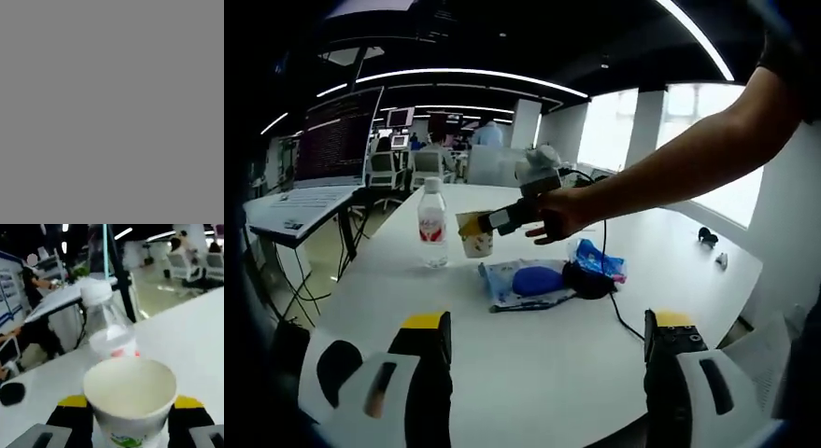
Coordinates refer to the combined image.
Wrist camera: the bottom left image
Compute the norm of the vector from the bottle located at (107, 330) to the cup located at (130, 407). Give it in mm. Roughly is fine.
Approximately 89mm
Tell me how far it is between the spot at (193, 353) and the spot at (162, 308). Give it in mm. Roughly is fine.
Approximately 2250mm
Order the cup located at (130, 407) and the spot at (193, 353) by distance to the camera: which is closest?
The cup located at (130, 407)
